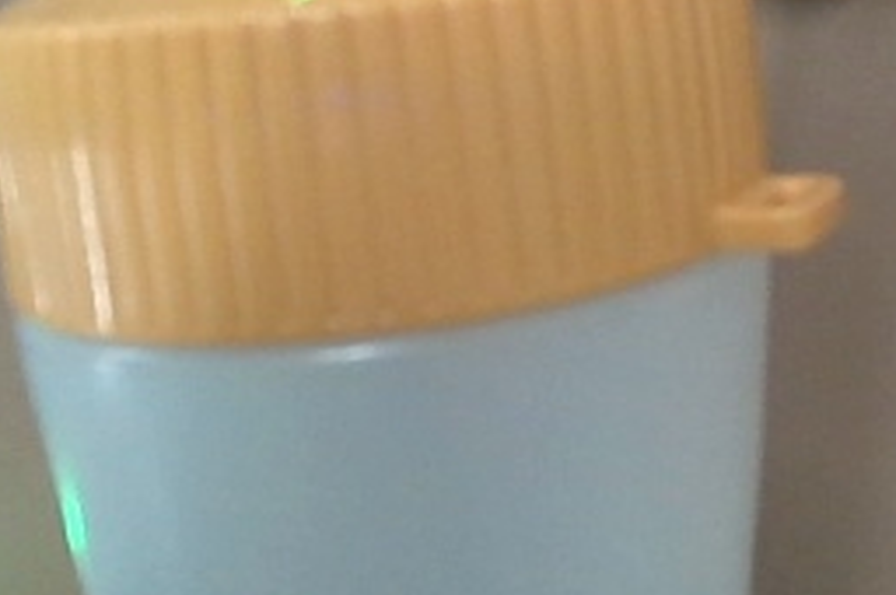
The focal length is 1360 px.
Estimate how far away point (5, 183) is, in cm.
7.6
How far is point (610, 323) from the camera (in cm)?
7.8
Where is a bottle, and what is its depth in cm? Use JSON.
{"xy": [390, 204], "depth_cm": 7.1}
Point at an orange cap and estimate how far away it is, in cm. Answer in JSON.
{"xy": [397, 117], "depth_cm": 7.0}
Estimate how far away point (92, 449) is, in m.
0.080
